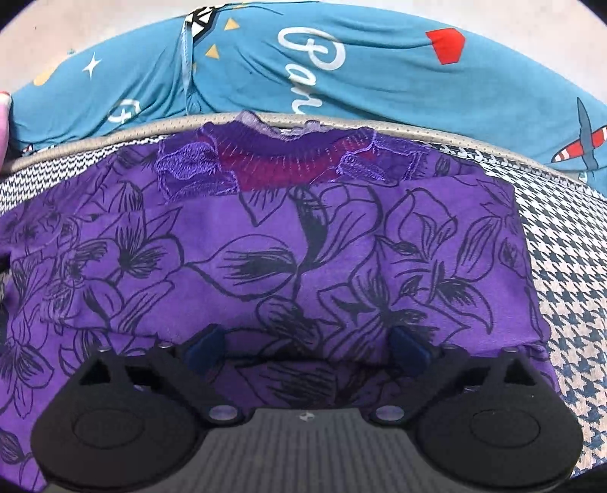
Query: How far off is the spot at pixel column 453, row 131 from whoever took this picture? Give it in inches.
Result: Somewhere near 13 in.
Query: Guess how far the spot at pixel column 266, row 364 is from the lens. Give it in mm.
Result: Close to 137 mm.
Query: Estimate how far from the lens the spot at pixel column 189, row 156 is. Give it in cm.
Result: The spot at pixel column 189, row 156 sits about 24 cm away.
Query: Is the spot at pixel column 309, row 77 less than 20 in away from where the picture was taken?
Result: yes
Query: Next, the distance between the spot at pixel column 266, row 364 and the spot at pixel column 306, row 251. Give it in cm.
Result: ~7 cm
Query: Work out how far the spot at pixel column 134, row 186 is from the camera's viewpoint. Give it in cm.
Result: Around 22 cm.
